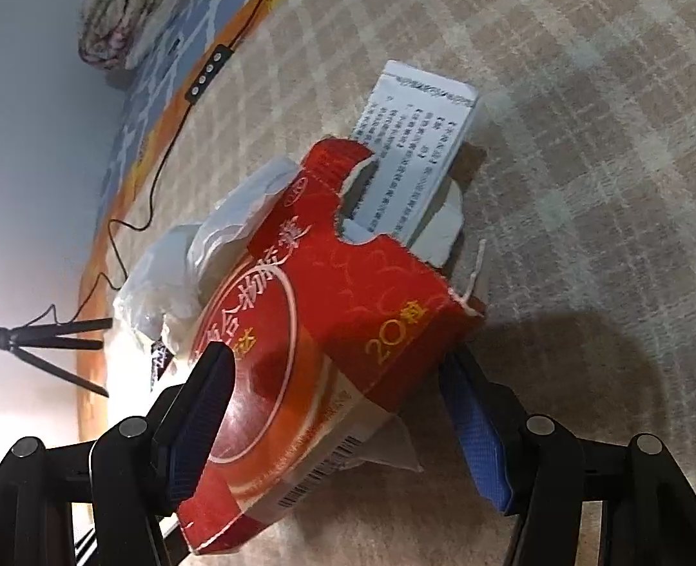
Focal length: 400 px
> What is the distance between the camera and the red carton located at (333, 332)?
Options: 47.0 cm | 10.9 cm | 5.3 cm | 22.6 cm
10.9 cm
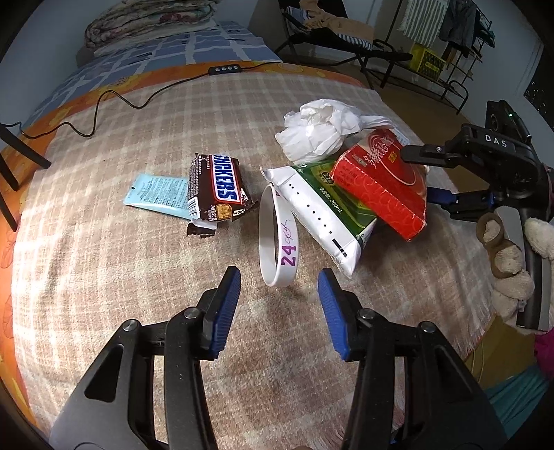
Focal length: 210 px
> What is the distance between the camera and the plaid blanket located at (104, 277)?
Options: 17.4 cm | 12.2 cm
12.2 cm
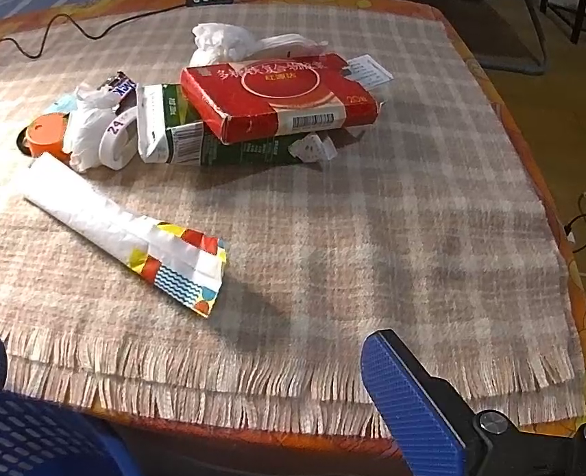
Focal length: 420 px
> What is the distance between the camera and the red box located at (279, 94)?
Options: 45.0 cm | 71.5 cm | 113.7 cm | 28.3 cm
28.3 cm
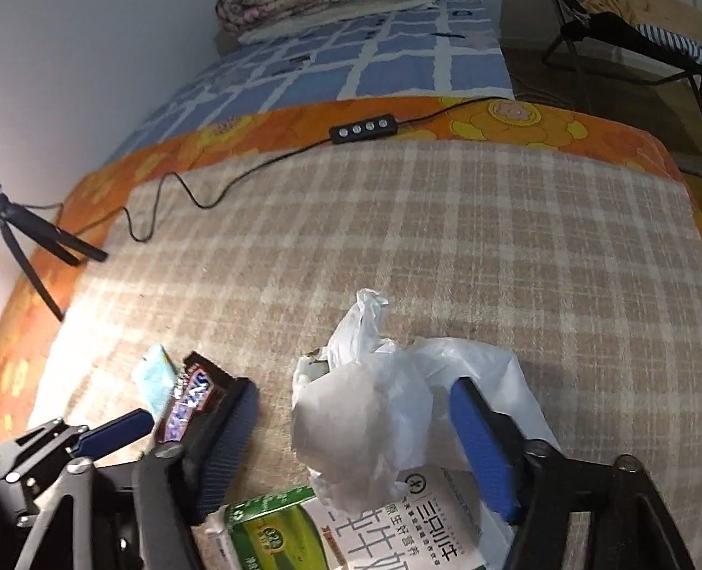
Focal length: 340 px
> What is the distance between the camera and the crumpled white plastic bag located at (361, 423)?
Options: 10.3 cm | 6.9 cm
10.3 cm
